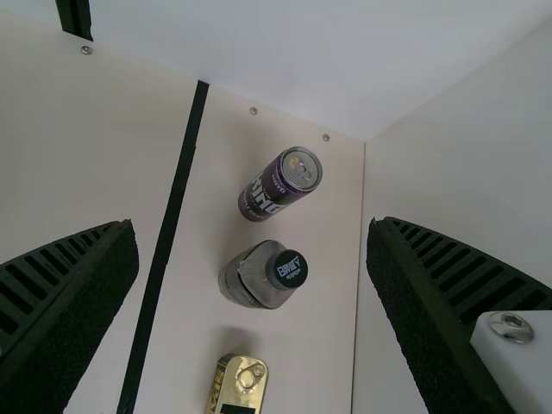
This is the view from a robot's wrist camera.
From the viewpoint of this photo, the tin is 39.6 centimetres away.
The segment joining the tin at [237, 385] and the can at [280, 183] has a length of 24.3 centimetres.
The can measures 5.4 centimetres across.
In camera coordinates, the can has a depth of 38.4 centimetres.
